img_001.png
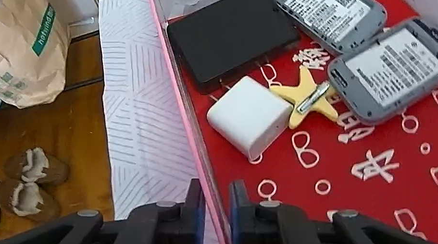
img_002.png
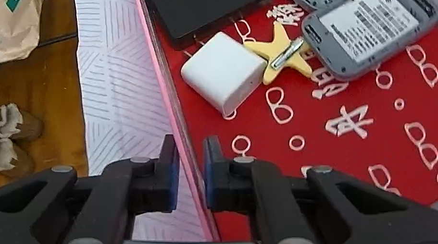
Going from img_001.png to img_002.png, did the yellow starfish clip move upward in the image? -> yes
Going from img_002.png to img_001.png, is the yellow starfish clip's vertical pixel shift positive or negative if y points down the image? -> positive
